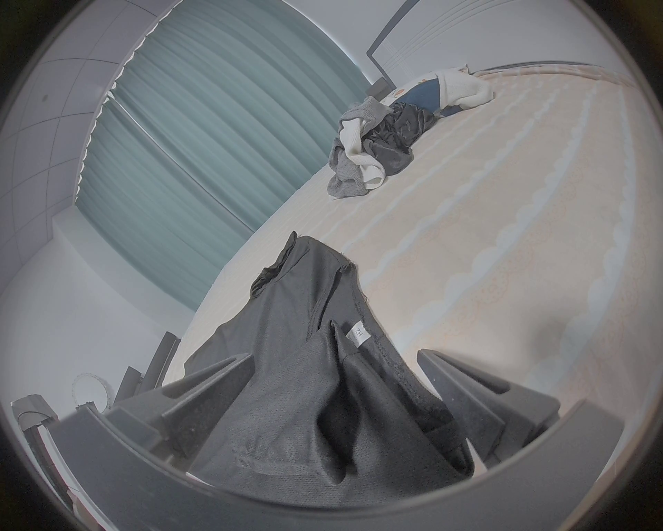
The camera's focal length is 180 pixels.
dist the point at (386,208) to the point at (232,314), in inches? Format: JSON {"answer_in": 17.6}
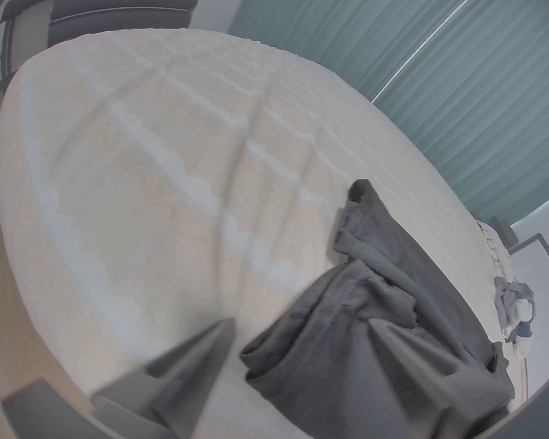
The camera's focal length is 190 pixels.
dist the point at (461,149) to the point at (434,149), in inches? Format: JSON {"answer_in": 9.5}
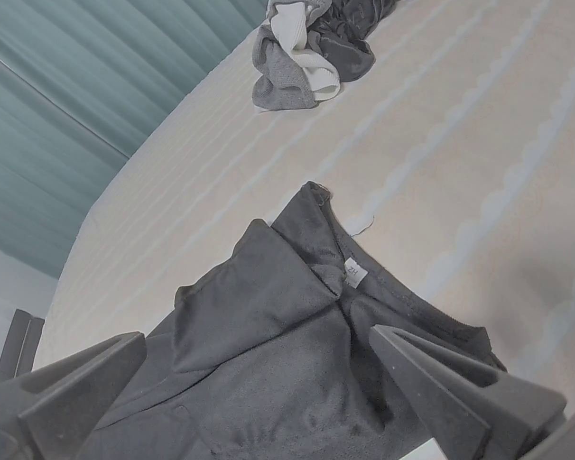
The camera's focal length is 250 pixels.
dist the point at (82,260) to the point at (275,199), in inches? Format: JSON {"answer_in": 37.9}
